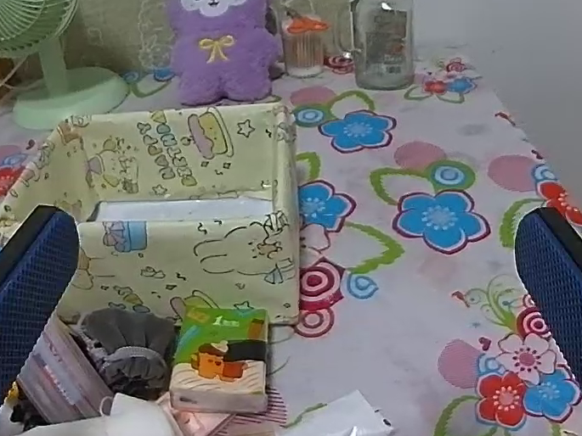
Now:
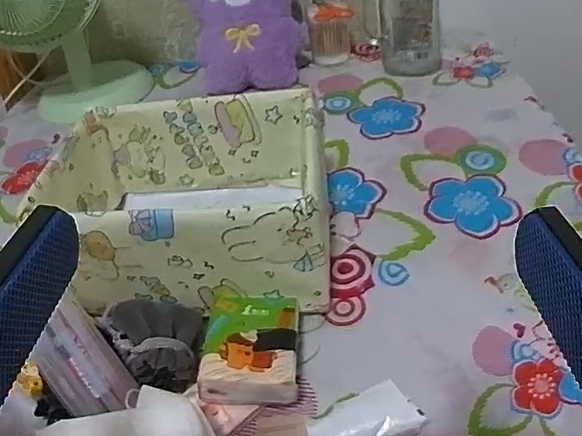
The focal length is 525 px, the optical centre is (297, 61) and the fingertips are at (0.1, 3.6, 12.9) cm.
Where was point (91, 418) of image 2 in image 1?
[66, 425]
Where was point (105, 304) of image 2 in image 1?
[80, 313]
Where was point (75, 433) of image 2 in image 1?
out of view
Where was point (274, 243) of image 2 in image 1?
[245, 256]
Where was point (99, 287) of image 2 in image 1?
[74, 295]
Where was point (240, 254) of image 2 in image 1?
[211, 266]
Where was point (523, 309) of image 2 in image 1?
[489, 323]
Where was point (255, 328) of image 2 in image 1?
[226, 339]
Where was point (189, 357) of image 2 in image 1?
[161, 366]
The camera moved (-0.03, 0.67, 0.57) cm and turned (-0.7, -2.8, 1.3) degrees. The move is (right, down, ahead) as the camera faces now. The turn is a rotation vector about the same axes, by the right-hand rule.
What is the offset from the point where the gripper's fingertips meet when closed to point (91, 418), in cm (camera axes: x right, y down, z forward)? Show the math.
Same point in image 1: (66, 425)
Lens distortion: too large to triangulate
Depth by eye ≈ 20.1 cm
Right of the camera ≈ -10.3 cm
Down from the camera ≈ 17.8 cm
From the fingertips = (right, down, depth) − fingertips = (-10.3, 17.8, 20.1) − (0.1, 3.6, 12.9) = (-10.4, 14.2, 7.2) cm
Between the fingers? no
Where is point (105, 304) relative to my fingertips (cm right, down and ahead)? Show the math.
Same point in image 1: (80, 313)
Lens distortion: too large to triangulate
Depth by eye ≈ 31.2 cm
Right of the camera ≈ -13.1 cm
Down from the camera ≈ 16.6 cm
From the fingertips = (right, down, depth) − fingertips = (-13.1, 16.6, 31.2) − (0.1, 3.6, 12.9) = (-13.2, 13.0, 18.3) cm
Between the fingers? no
